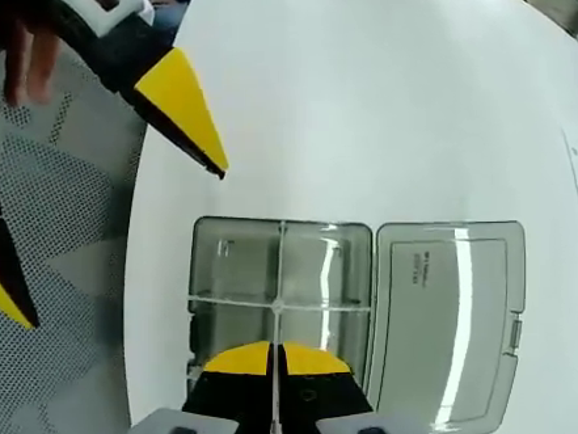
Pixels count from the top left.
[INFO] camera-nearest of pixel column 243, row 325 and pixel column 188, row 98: Pixel column 188, row 98
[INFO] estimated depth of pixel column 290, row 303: 8 inches
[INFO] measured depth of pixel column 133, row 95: 3 inches
